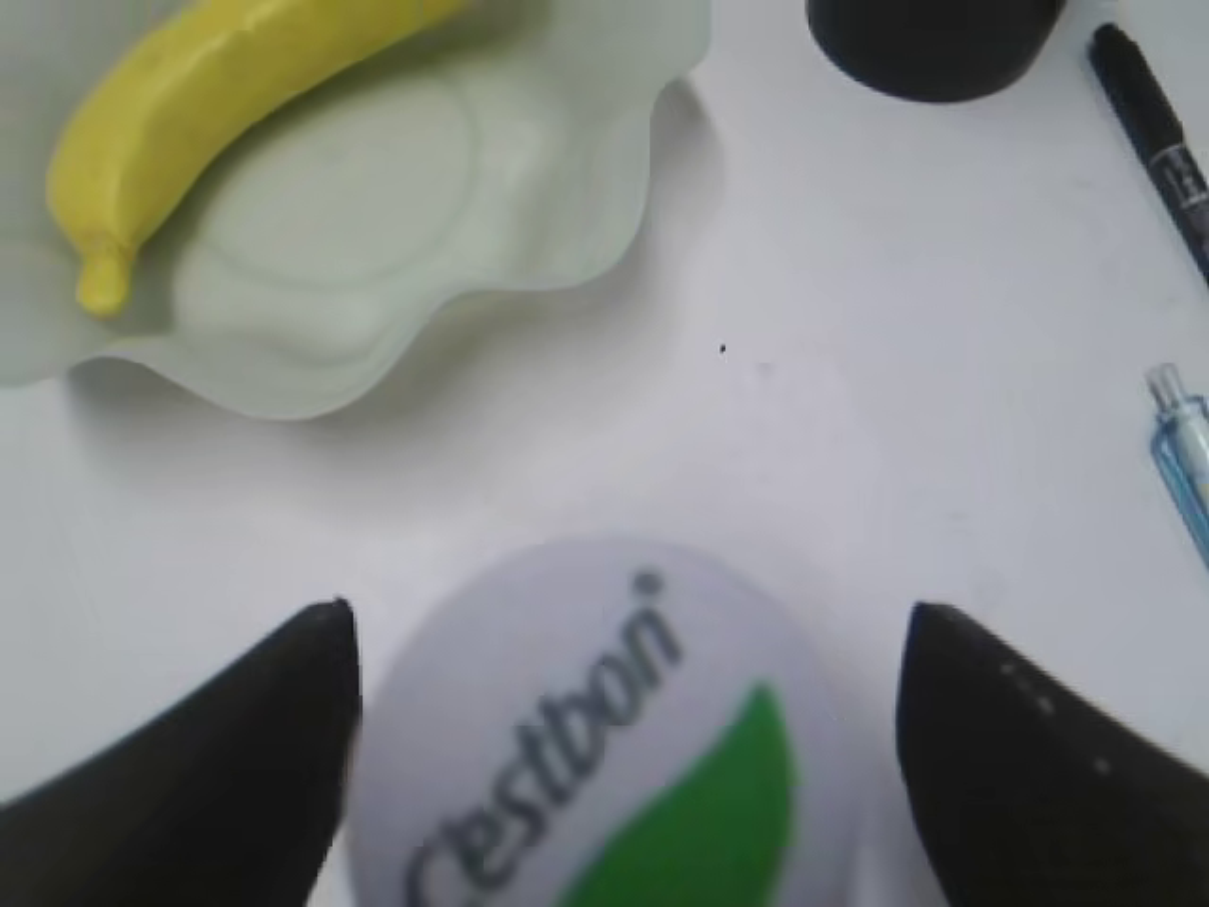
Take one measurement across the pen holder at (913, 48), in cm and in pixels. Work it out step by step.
True size ≈ 6.2 cm
Edges: (824, 51), (1039, 51)
Size in the image = 1039 − 824 = 215 px
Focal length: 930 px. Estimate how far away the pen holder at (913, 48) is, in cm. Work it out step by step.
Depth = focal length × true size ÷ size in the image = 930 × 6.2 ÷ 215 = 26.8 cm
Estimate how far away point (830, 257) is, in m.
0.261
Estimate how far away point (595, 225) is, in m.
0.223
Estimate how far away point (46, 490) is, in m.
0.237
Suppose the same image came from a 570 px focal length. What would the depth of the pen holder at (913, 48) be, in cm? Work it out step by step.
Depth = focal length × true size ÷ size in the image = 570 × 6.2 ÷ 215 = 16.4 cm
